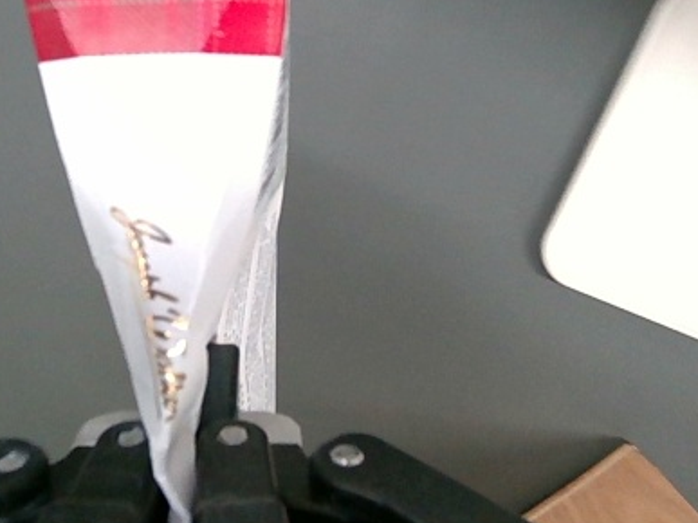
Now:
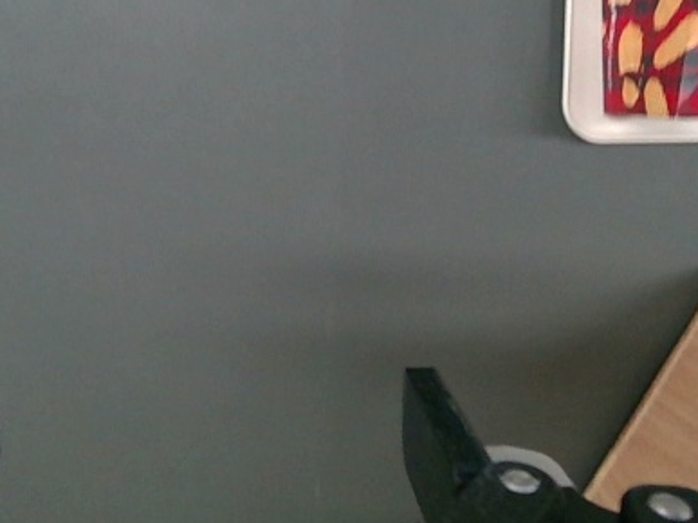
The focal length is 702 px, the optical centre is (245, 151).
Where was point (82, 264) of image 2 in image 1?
[15, 194]
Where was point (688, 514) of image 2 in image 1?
on the gripper
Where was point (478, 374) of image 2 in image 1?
hidden
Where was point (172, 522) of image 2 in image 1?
hidden
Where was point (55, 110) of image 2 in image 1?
hidden
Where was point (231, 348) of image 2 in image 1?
hidden
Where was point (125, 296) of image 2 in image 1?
[46, 243]
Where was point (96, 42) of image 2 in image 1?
out of view
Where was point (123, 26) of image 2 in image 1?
out of view
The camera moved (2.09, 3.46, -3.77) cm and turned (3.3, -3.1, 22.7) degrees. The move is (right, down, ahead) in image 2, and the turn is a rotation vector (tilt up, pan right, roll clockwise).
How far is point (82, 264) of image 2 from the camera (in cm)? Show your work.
Same point in image 1: (15, 194)
Lens distortion: small
Without the rotation = (15, 194) rotated by (-3.3, 3.1, -22.7) degrees = (95, 311)
Shift in y = 311 - 264 = 47 px
Pixels from centre = 311 - 151 = 160 px
Depth = (focal length × move down - pixels from centre × move ahead) / shift = (702 × 3.46 - 160 × (-3.77)) / 47 = (2428.92 - (-603.2)) / 47 = 3032.12 / 47 = 64.5 cm
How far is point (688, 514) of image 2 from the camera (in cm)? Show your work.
Same point in image 1: it moves with the camera, so can't triangulate
Depth by eye ≈ 9.2 cm
